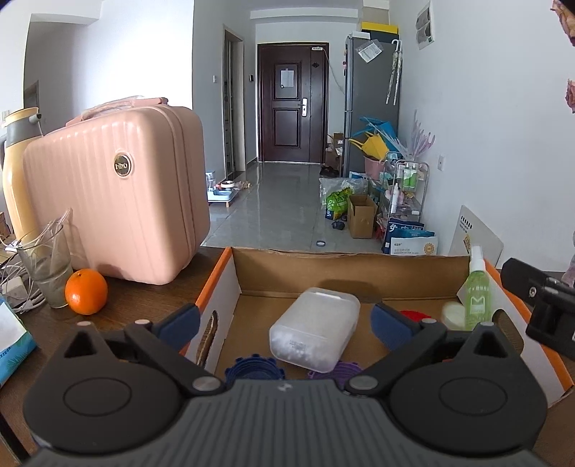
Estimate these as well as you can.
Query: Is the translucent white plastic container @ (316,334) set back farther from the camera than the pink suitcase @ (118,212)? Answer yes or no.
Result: no
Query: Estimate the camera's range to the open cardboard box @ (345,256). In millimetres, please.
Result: Roughly 298 mm from the viewpoint.
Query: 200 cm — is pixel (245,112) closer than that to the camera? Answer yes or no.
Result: no
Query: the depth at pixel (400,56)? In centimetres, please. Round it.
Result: Depth: 202 cm.
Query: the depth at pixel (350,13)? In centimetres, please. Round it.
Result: 289 cm, roughly.
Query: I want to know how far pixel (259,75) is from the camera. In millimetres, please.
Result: It's about 3818 mm away.
